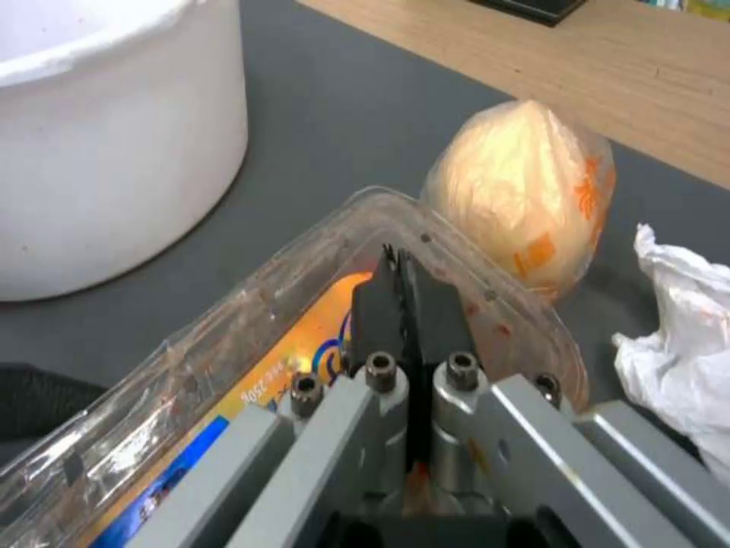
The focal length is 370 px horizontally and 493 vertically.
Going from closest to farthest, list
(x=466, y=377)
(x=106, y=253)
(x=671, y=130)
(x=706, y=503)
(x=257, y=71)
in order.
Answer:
(x=706, y=503) < (x=466, y=377) < (x=106, y=253) < (x=671, y=130) < (x=257, y=71)

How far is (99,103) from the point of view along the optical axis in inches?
5.84

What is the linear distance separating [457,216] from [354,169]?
0.10 meters

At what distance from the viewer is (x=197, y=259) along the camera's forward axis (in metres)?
0.20

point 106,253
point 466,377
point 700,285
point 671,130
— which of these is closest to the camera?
point 466,377

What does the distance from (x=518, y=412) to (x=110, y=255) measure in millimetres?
199

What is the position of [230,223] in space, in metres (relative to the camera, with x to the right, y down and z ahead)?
(-0.080, -0.022, 0.219)

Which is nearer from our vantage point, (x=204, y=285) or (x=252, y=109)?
(x=204, y=285)

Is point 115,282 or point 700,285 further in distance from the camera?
point 115,282

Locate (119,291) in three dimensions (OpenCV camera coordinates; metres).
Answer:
(-0.128, 0.007, 0.192)

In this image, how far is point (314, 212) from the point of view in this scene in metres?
0.22

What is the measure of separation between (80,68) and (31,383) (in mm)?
92

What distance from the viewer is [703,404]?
124 mm

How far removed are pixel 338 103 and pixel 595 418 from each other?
263 mm

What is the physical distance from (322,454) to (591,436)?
5.4cm

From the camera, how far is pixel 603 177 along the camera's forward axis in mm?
164

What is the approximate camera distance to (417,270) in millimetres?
129

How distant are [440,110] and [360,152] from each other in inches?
2.89

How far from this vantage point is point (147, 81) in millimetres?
160

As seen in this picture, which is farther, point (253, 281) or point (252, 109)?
point (252, 109)

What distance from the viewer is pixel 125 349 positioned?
172 mm

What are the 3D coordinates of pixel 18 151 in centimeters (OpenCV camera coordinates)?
(-13.0, -3.4, 13.9)

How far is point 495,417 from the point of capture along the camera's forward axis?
0.257 ft
